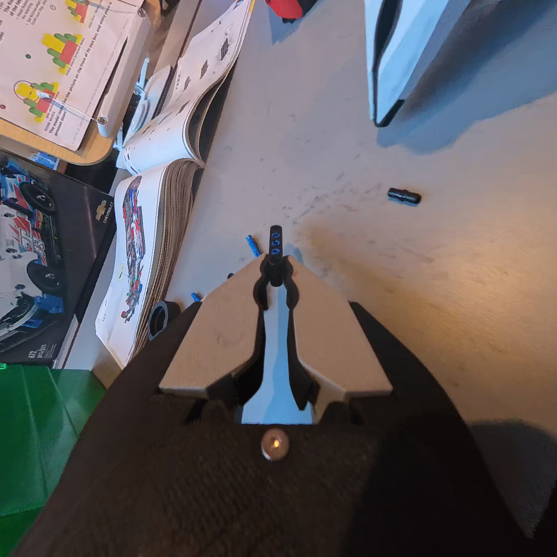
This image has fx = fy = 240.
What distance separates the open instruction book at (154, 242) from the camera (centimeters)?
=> 25.6
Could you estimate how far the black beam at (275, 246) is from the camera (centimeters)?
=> 13.5
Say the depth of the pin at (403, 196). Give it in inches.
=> 4.8
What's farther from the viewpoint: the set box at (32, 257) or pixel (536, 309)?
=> set box at (32, 257)
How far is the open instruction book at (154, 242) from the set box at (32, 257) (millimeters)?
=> 373
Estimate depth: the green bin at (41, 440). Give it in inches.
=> 7.2
